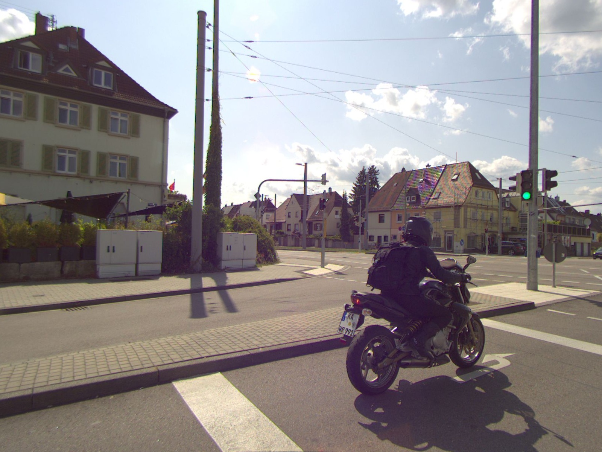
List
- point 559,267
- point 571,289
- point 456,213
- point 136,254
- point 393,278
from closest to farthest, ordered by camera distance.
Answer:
1. point 393,278
2. point 571,289
3. point 136,254
4. point 559,267
5. point 456,213

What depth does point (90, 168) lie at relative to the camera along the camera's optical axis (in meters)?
24.8

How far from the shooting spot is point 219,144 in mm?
16797

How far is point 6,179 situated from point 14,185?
0.50m

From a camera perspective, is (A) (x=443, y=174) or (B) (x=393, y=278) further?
(A) (x=443, y=174)

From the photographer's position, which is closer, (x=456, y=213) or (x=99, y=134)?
(x=99, y=134)

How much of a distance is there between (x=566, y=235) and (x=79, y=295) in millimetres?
67249

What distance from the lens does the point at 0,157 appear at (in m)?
22.0

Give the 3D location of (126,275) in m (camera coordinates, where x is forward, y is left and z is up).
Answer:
(11.77, 5.61, -1.53)

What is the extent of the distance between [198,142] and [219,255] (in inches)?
169

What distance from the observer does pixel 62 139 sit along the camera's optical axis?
23936 mm

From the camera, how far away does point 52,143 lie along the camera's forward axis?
23593mm

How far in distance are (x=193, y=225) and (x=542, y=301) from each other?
1084cm

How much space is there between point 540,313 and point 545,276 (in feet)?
23.6

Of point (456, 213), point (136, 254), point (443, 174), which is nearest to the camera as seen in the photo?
point (136, 254)

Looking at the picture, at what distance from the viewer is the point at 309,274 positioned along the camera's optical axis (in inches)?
527

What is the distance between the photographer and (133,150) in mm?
26454

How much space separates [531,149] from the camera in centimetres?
1038

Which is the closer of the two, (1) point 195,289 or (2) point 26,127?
(1) point 195,289

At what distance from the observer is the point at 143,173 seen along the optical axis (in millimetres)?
26883

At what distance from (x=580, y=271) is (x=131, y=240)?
1666cm

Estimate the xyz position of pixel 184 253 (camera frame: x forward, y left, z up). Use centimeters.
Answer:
(1436, 455, -103)

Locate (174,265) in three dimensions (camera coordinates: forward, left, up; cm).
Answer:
(1380, 475, -144)
